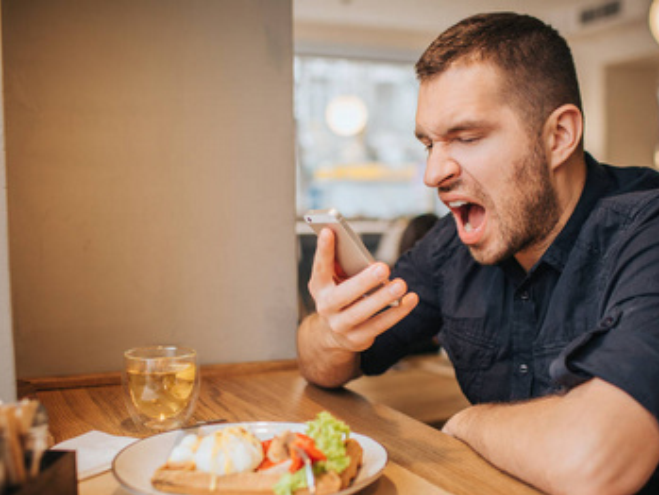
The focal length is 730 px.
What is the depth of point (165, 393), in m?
1.18
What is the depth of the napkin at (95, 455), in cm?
106.0
